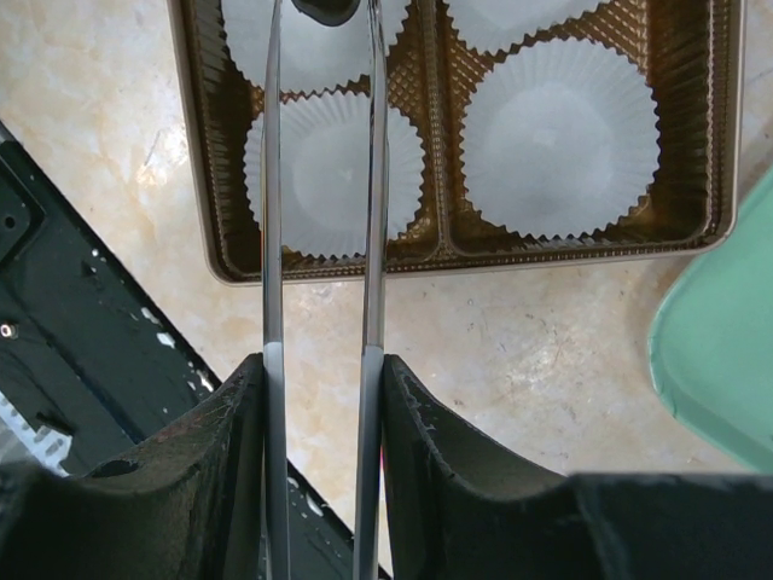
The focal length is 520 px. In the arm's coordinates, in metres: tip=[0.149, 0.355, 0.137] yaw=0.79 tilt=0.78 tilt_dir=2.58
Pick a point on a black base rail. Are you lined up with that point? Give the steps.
Black base rail: pixel (11, 278)
Going straight down, the gripper lands at: (381, 307)
Offset right in the picture ~ -0.221 m
Offset up in the picture ~ 0.010 m
Picture right, in the arm's axes = (cos(yaw), sin(yaw)) = (cos(0.79), sin(0.79)) = (0.704, 0.710)
Picture up, in the arm's axes = (-sin(yaw), cos(yaw)) = (-0.710, 0.704)
Move = offset right * picture right + offset up * picture up = -0.221 * (0.704, 0.710) + 0.010 * (-0.710, 0.704) = (-0.163, -0.150) m
New position = tip + move = (0.149, 0.355) + (-0.163, -0.150) = (-0.014, 0.205) m
Length of the move = sqrt((-0.163)**2 + (-0.150)**2) = 0.222 m
Lined up (within 0.02 m)? 0.222 >= 0.02, so no
